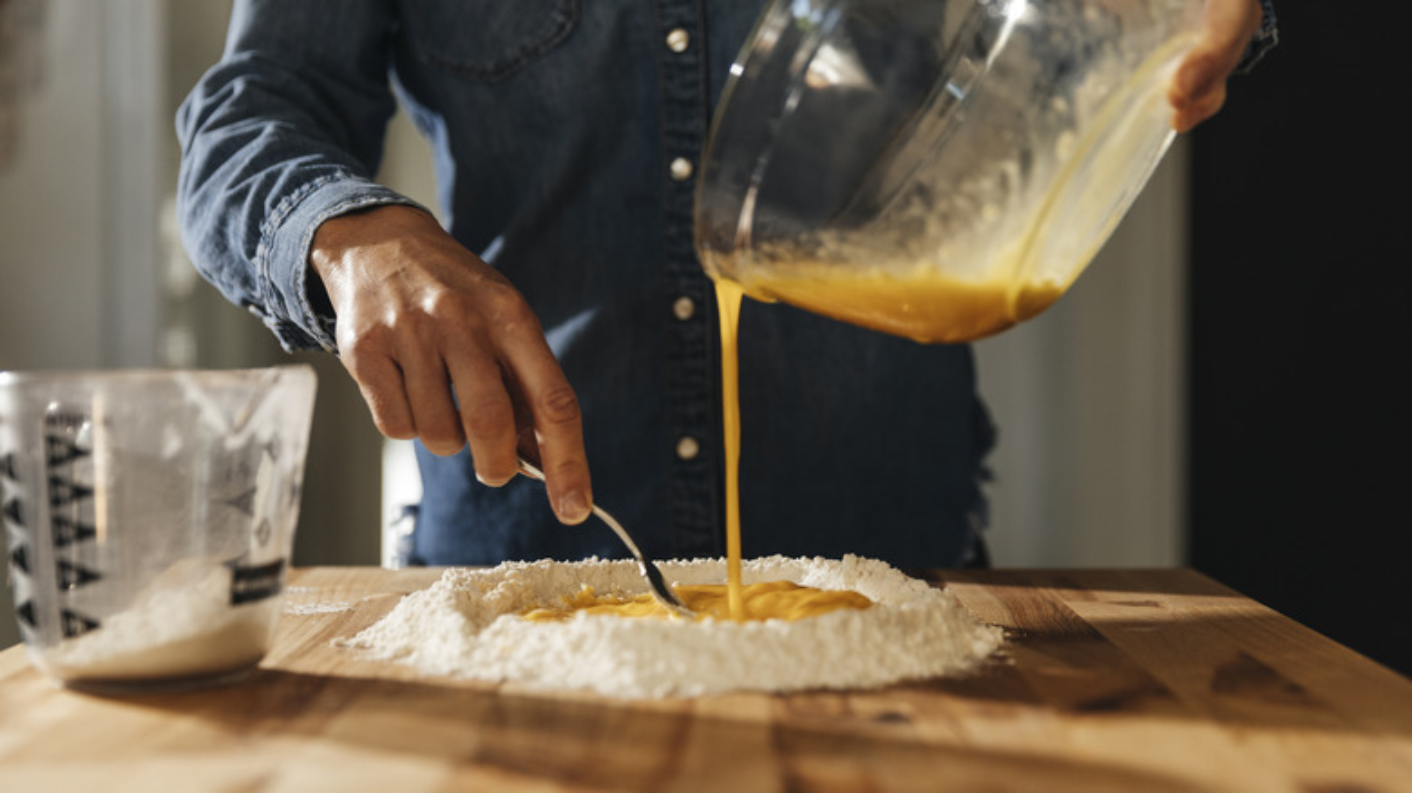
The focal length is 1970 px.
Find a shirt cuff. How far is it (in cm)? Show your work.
Pixel: (295, 254)
Endpoints: (279, 341), (341, 174)
Span in pixels = sqrt((341 - 279)^2 + (341 - 174)^2) = 178 px
Real span: about 9.6 cm
Depth = focal length * real span / span in pixels = 1970 * 9.6 / 178 = 106.2 cm
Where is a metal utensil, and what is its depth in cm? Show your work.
Pixel: (636, 553)
Endpoints: (520, 457), (694, 618)
Span in pixels = sqrt((694 - 520)^2 + (618 - 457)^2) = 237 px
Real span: about 12.1 cm
Depth = focal length * real span / span in pixels = 1970 * 12.1 / 237 = 100.6 cm
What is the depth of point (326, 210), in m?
1.044
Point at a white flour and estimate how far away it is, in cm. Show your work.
Pixel: (679, 649)
Endpoints: (343, 643), (1000, 632)
Span in pixels = sqrt((1000 - 343)^2 + (643 - 632)^2) = 657 px
Real span: about 30.0 cm
Depth = focal length * real span / span in pixels = 1970 * 30.0 / 657 = 90.0 cm
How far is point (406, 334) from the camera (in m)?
0.973
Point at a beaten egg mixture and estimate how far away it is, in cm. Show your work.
Pixel: (715, 603)
Endpoints: (524, 614), (868, 600)
Span in pixels = sqrt((868 - 524)^2 + (614 - 600)^2) = 344 px
Real span: about 17.3 cm
Depth = focal length * real span / span in pixels = 1970 * 17.3 / 344 = 99.1 cm
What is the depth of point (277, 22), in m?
1.251
